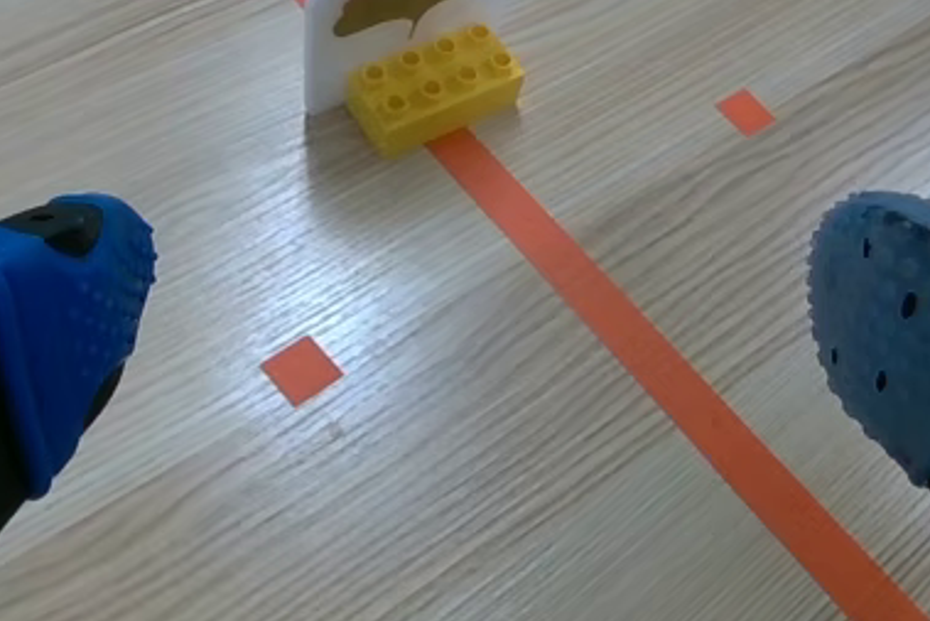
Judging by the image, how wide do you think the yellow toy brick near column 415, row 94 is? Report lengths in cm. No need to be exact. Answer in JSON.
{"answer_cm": 3}

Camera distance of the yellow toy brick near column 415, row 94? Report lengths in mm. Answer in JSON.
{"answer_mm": 373}

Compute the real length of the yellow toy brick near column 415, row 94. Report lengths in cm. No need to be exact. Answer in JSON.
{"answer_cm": 7}

